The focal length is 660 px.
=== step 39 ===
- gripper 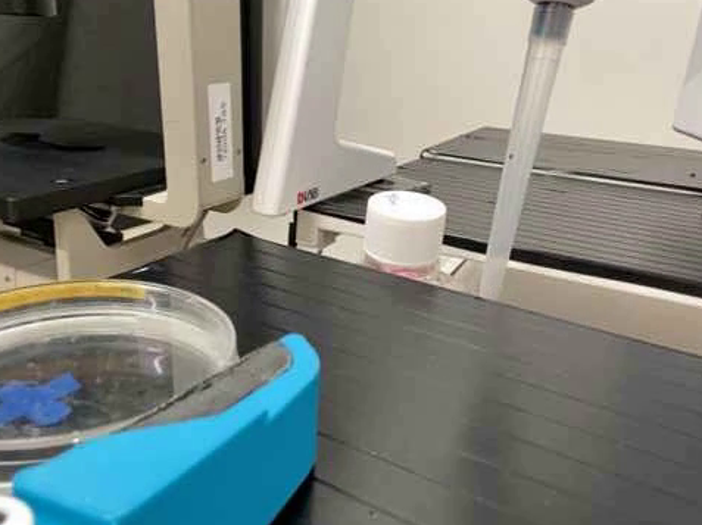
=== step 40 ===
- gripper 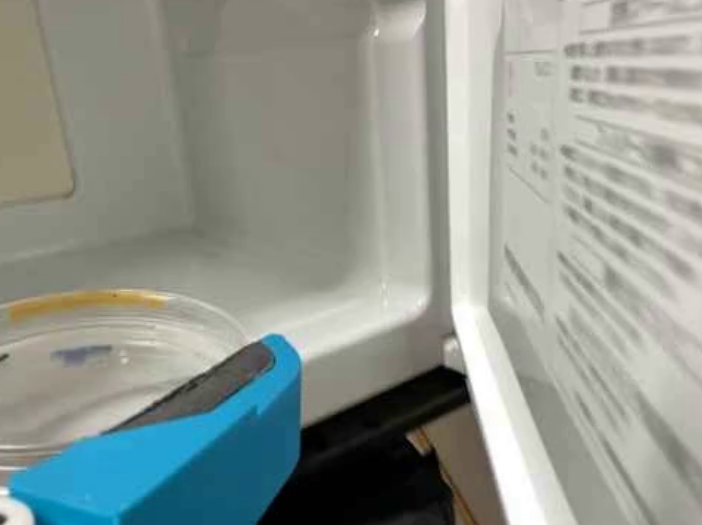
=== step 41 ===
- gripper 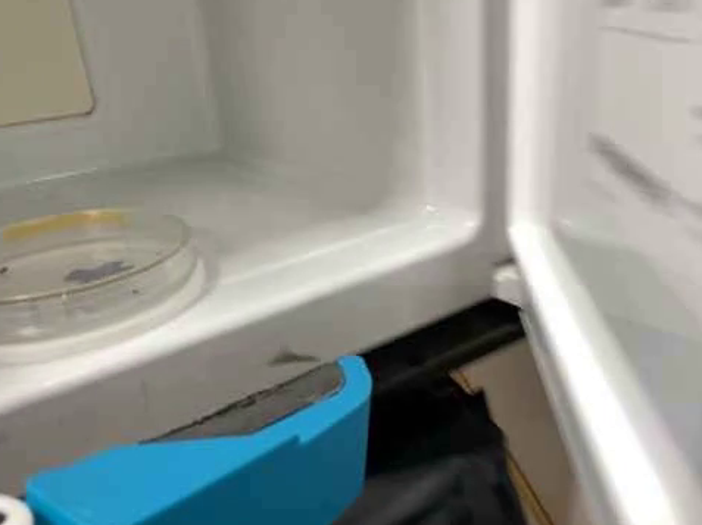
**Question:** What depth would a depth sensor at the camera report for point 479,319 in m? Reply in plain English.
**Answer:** The depth is 0.278 m.

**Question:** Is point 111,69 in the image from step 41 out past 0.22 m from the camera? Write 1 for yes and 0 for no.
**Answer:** 1

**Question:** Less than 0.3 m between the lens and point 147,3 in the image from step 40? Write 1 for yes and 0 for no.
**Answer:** 0

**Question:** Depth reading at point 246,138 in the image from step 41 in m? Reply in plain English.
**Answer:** Maybe 0.434 m.

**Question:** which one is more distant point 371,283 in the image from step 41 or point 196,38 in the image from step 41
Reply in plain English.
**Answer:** Point 196,38 in the image from step 41 is the farther one.

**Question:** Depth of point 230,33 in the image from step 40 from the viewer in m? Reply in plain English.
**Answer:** I'd estimate 0.398 m.

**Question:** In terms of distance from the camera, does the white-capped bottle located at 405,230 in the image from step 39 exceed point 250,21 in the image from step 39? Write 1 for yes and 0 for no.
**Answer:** 0

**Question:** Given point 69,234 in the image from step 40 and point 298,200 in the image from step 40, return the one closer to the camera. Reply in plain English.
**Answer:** I'd say point 298,200 in the image from step 40.

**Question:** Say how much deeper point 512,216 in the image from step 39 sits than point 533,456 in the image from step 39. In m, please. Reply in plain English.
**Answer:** Looks like 0.137 m.

